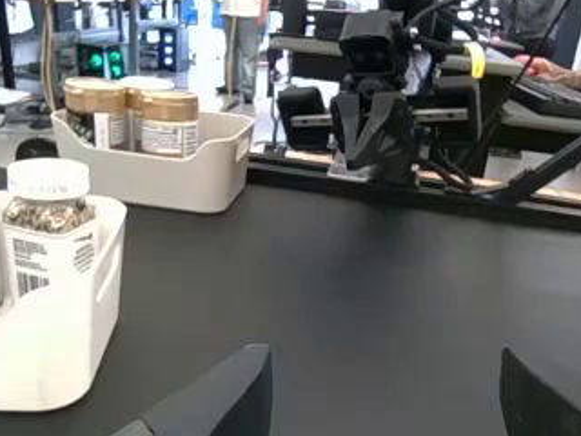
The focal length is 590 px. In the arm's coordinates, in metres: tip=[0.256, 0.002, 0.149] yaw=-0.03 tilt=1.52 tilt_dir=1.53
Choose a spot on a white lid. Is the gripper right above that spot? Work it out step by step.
White lid: pixel (46, 180)
Going straight down, the gripper lands: below the picture
Gap right in the picture ≈ -0.171 m
Gap up in the picture ≈ 0.237 m
Picture right, in the arm's axes = (cos(yaw), sin(yaw)) = (cos(-0.03), sin(-0.03)) = (1.000, -0.030)
Picture up, in the arm's axes = (-sin(yaw), cos(yaw)) = (0.030, 1.000)
Move = gap right · picture right + gap up · picture up = -0.171 · (1.000, -0.030) + 0.237 · (0.030, 1.000) = (-0.164, 0.242) m
Target = tip + move = (0.256, 0.002) + (-0.164, 0.242) = (0.092, 0.244) m
Length of the move = √((-0.164)² + 0.242²) = 0.292 m
Lined up (within 0.02 m)? 0.292 ≥ 0.02, so no
